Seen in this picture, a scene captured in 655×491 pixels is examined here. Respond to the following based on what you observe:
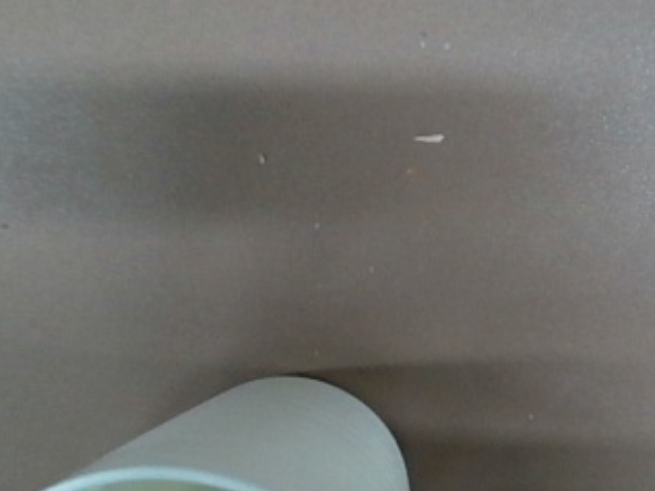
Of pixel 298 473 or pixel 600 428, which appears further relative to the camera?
pixel 600 428

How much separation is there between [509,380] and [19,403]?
0.394 ft

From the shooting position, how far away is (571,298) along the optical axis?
0.178m

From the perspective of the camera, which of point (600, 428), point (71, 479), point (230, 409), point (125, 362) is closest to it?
point (71, 479)

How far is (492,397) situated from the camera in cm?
18.4

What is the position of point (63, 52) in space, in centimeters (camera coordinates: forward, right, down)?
(19.6, -5.9, -4.4)

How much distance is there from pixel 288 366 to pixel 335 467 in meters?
0.060

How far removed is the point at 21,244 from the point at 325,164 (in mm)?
76

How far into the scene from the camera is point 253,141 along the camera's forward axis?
0.620 ft

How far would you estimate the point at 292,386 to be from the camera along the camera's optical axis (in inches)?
7.22

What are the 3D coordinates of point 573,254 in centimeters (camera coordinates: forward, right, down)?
(17.7, 5.6, 0.2)

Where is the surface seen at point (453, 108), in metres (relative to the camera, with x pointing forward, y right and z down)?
(0.179, 0.028, -0.031)

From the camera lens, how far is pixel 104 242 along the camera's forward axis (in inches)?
7.83

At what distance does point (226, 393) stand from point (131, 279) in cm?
3.6

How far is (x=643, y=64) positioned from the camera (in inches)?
6.66

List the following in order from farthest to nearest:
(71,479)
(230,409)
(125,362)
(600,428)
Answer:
(125,362)
(600,428)
(230,409)
(71,479)

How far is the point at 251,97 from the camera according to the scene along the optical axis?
7.40 inches

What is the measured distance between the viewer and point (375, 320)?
0.188m

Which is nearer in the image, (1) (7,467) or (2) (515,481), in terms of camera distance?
(2) (515,481)

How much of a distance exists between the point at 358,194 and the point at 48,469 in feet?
0.342

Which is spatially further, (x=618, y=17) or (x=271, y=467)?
(x=618, y=17)

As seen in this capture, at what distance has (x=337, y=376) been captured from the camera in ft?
0.628

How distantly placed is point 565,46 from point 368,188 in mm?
54
